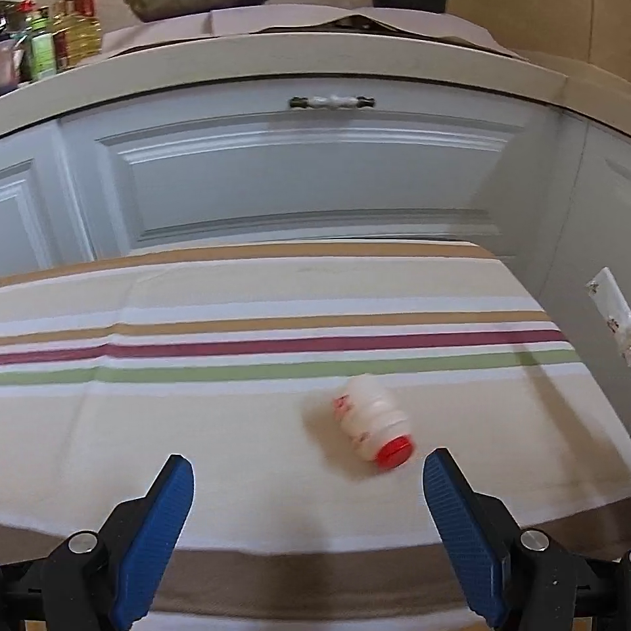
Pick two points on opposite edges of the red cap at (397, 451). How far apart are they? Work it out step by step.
Real size: about 1.7 cm
Edge pixels: (376, 462), (413, 444)
Size in pixels = sqrt((413 - 376)^2 + (462 - 444)^2) = 41 px
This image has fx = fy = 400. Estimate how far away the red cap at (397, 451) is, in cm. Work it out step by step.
Distance = focal length * real size / size in pixels = 400 * 1.7 / 41 = 16.6 cm
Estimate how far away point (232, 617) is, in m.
0.120
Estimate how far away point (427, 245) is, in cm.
31.4
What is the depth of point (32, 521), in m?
0.140
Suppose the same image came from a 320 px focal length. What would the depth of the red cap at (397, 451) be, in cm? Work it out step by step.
Distance = focal length * real size / size in pixels = 320 * 1.7 / 41 = 13.3 cm
